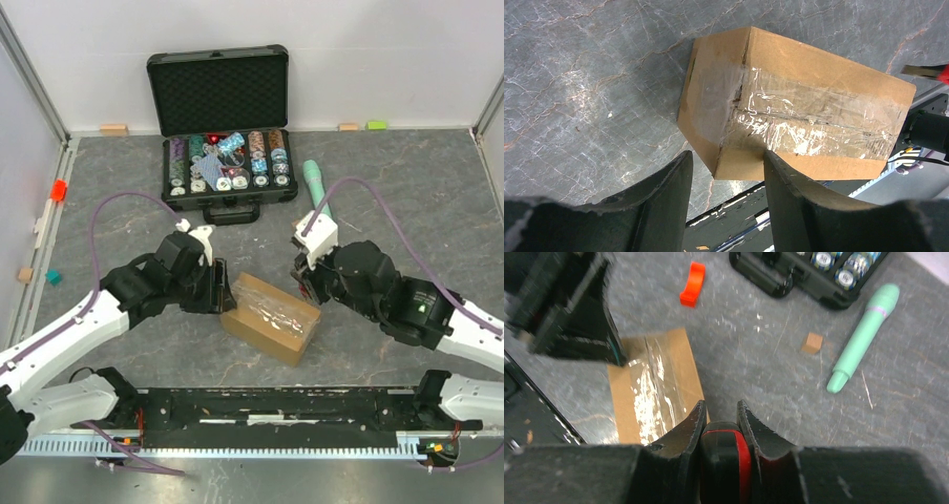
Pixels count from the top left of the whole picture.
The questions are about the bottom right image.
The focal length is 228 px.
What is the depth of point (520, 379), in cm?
35.4
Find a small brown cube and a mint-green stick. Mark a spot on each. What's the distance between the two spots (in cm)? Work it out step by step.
Small brown cube: pixel (812, 342), depth: about 38.5 cm
Mint-green stick: pixel (863, 336), depth: about 38.9 cm
Offset across the image: about 9.2 cm
Depth offset = 38.9 - 38.5 = 0.4 cm
Distance = sqrt(offset across the image^2 + depth offset^2) = sqrt(9.2^2 + 0.4^2) = 9.2 cm
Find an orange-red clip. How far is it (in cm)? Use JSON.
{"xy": [693, 283], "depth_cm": 41.0}
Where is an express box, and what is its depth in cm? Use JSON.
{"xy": [656, 378], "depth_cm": 25.0}
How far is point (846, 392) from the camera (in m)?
0.394
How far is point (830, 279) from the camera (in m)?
0.381
